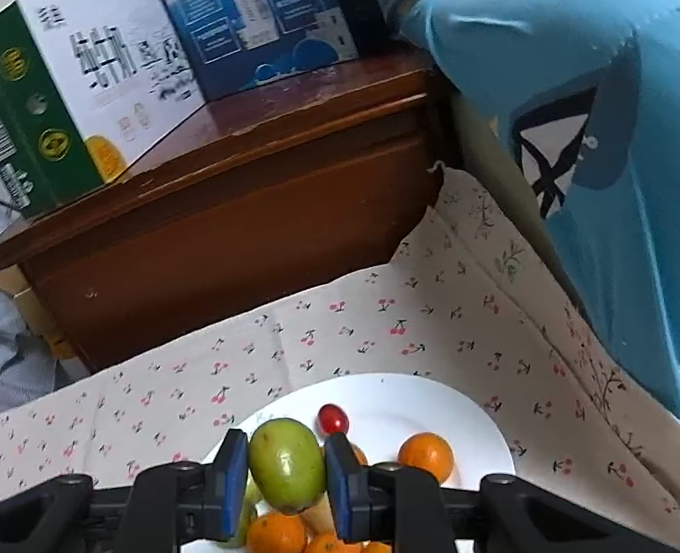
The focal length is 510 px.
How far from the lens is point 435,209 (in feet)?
1.48

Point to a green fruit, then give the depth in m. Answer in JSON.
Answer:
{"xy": [286, 466], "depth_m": 0.125}

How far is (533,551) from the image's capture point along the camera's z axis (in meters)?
0.06

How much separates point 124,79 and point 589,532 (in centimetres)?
55.6

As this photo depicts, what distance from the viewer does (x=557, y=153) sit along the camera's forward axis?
0.22m

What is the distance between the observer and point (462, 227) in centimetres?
39.1

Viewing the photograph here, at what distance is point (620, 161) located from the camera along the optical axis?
0.17m

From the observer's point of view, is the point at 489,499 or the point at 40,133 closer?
the point at 489,499

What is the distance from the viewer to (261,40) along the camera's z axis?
0.59 metres

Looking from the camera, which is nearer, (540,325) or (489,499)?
(489,499)

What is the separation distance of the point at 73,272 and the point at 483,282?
1.297 ft

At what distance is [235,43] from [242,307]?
34.9 cm

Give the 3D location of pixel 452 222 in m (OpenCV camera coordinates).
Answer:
(0.092, -0.044, 0.411)

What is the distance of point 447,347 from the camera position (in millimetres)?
370

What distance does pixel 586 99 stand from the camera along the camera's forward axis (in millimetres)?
176

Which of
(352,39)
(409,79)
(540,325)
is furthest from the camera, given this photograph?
(352,39)

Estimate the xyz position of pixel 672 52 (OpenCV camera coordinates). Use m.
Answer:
(0.111, -0.075, 0.132)

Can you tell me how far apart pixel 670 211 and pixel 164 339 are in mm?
495
